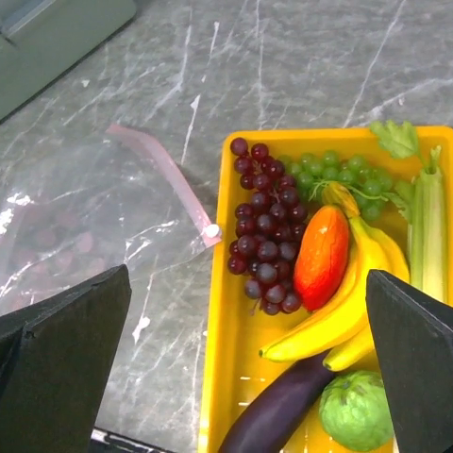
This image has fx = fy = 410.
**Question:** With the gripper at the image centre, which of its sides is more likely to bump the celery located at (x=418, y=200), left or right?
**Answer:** right

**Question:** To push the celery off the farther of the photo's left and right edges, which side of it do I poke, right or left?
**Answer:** right

